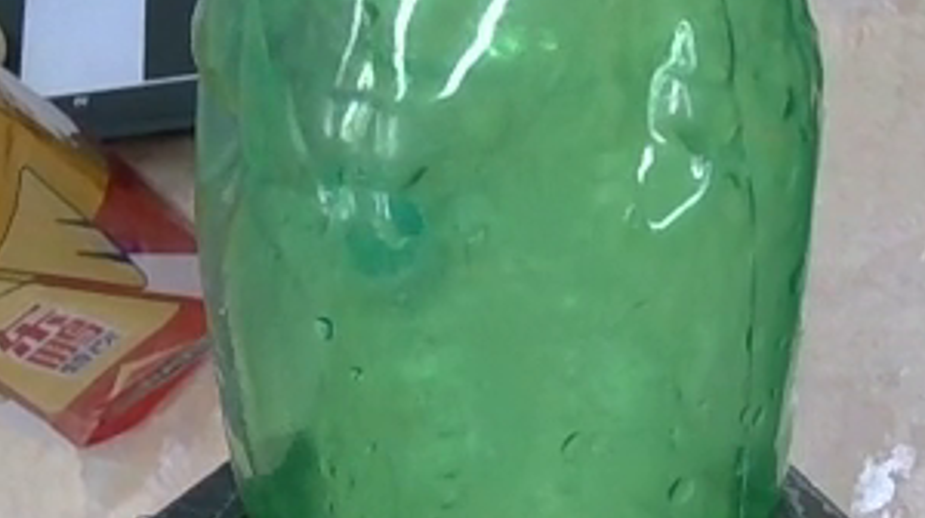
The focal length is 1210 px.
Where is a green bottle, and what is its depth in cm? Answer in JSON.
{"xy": [507, 41], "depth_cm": 8.3}
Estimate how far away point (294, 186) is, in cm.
8.6
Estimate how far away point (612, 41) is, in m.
0.086
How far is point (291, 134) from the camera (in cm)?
8.5
